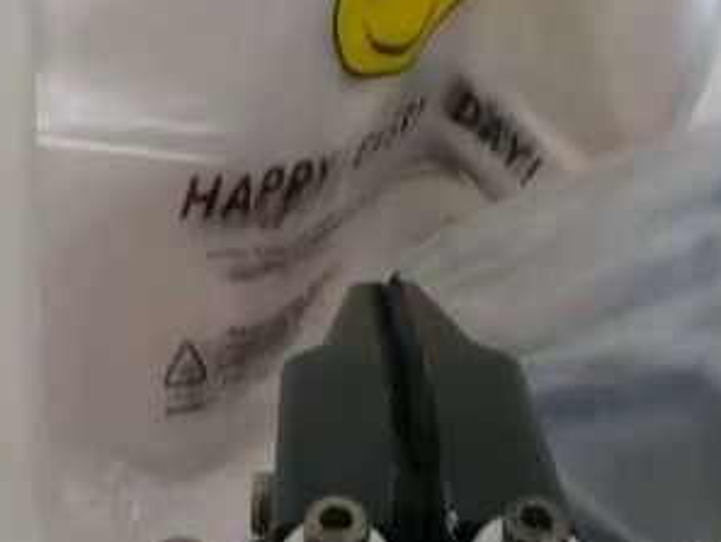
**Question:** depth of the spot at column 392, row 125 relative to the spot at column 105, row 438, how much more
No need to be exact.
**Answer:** The spot at column 392, row 125 sits 5 centimetres further back.

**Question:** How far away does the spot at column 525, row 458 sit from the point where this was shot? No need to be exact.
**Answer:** Maybe 10 centimetres.

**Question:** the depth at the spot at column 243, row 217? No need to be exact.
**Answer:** I'd estimate 31 centimetres.

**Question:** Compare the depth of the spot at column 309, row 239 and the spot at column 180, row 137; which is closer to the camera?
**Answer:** the spot at column 180, row 137

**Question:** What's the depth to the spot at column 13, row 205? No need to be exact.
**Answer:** Somewhere near 31 centimetres.

